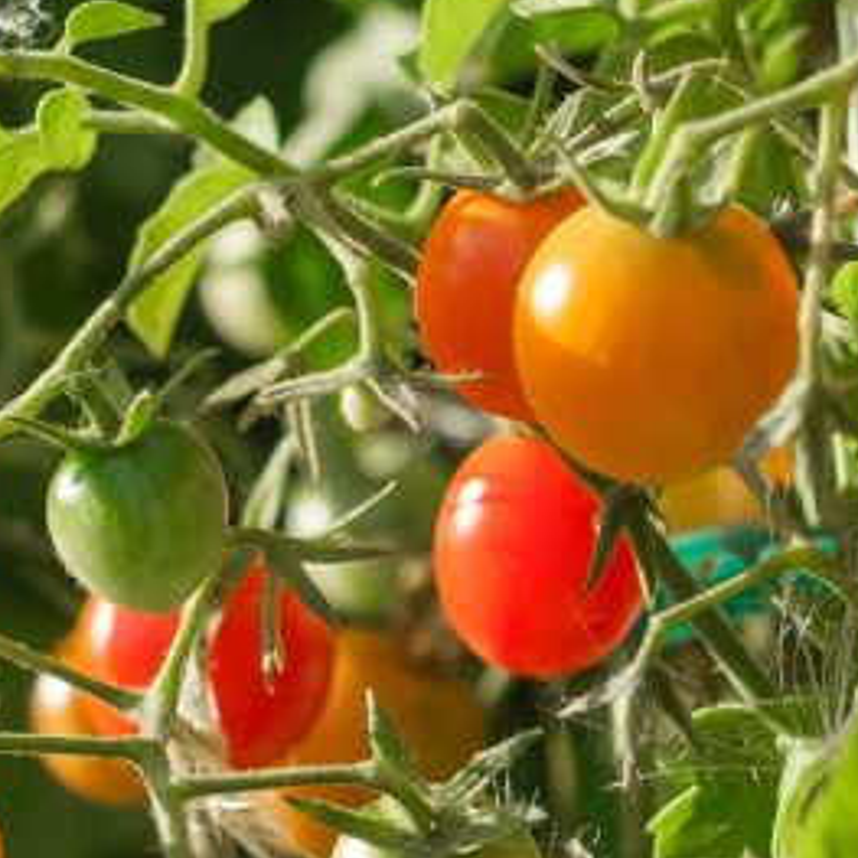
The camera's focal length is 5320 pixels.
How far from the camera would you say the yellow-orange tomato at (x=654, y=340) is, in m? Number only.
0.487
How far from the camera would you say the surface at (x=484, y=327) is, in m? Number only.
0.521
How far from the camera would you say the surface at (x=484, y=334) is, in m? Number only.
0.521
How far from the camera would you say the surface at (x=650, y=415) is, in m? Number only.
0.491
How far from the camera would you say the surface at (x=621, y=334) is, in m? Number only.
0.487
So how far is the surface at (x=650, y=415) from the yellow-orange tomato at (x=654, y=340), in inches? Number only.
0.3
